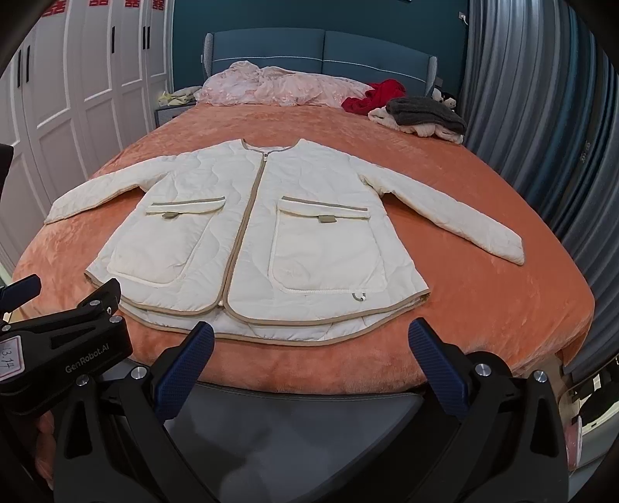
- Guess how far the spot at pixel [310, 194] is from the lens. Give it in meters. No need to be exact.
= 0.46
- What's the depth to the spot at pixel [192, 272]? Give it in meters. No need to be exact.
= 0.29
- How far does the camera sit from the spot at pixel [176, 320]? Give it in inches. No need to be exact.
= 10
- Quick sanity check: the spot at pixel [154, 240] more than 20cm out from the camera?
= yes
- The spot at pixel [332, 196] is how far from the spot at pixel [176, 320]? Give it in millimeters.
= 351
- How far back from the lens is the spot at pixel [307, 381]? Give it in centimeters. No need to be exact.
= 24
